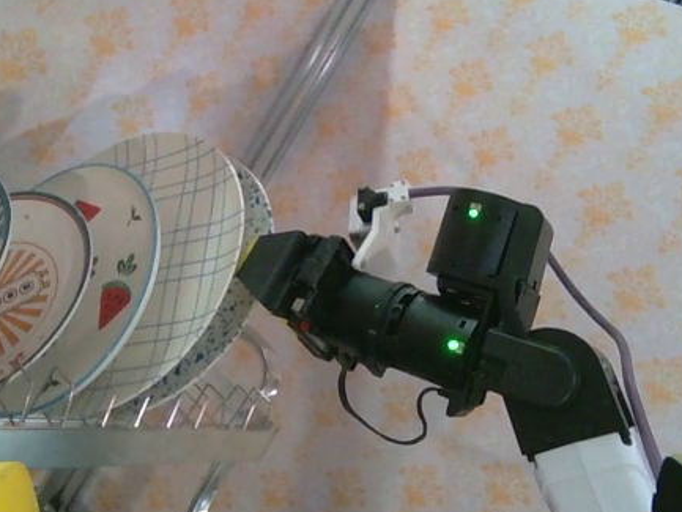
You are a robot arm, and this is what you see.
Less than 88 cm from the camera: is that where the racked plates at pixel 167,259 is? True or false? true
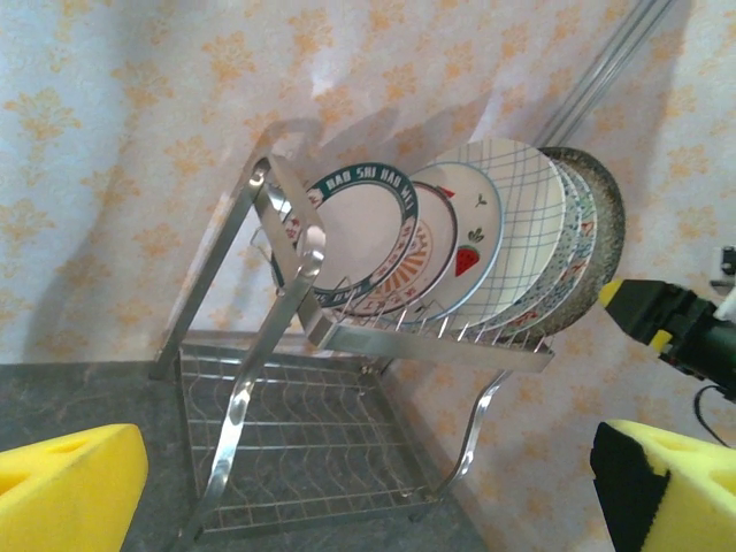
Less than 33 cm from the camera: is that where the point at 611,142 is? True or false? false
